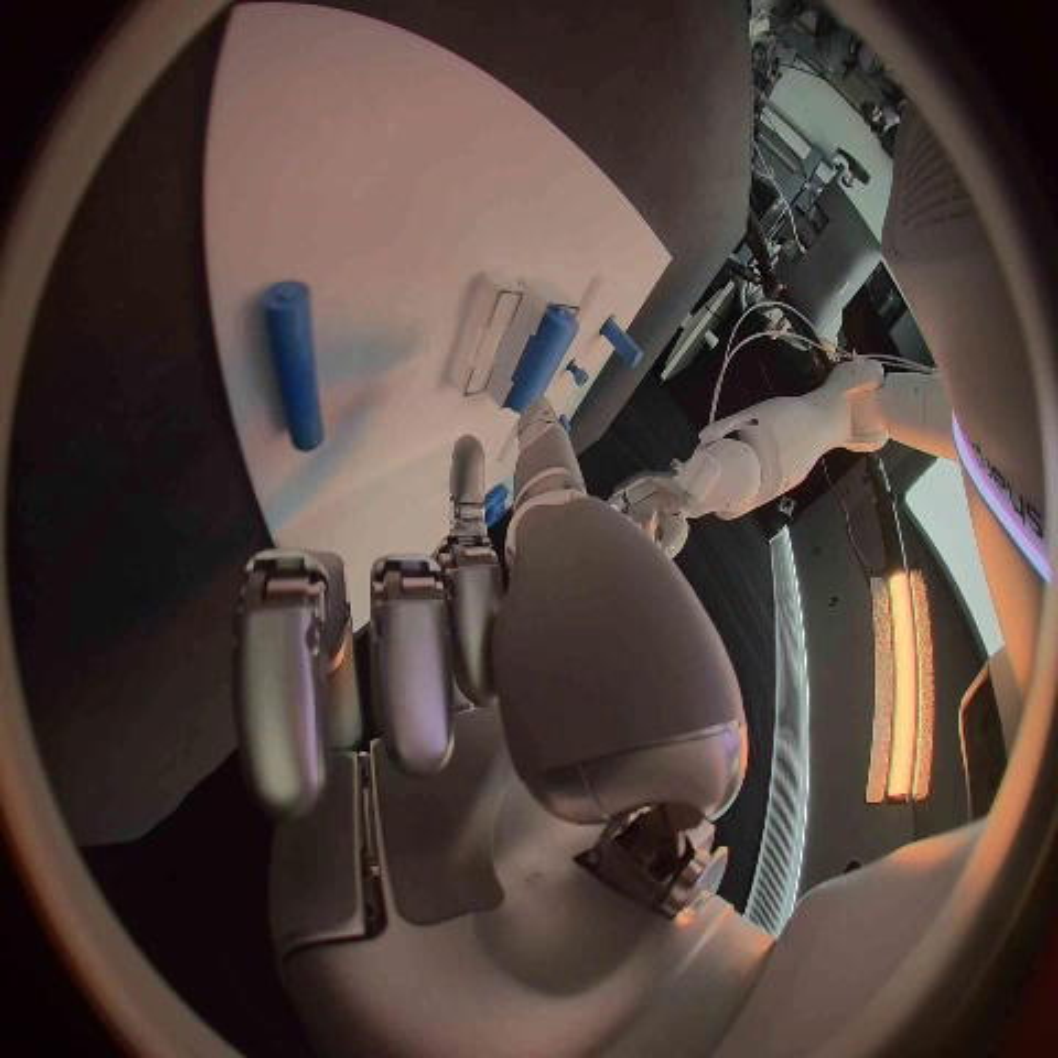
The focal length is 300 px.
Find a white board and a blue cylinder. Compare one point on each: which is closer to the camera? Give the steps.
White board: at (402, 247), depth: about 8.3 cm
Blue cylinder: at (556, 331), depth: about 15.1 cm
Compare the depths: 8.3 < 15.1
Closer: white board
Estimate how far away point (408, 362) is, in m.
0.125
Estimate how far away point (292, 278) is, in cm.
6.1
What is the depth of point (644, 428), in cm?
171.3
